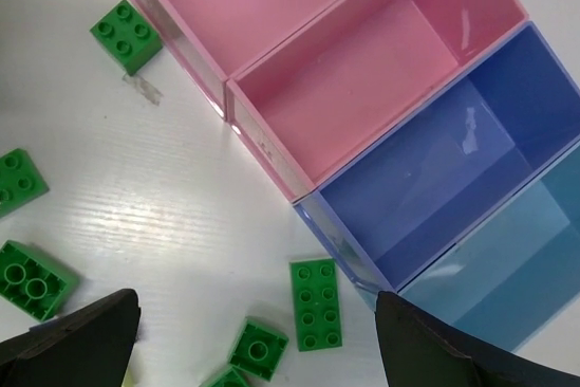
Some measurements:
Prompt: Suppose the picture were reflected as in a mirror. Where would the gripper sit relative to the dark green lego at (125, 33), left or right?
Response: left

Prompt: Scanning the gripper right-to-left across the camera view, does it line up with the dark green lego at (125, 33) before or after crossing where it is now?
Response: after

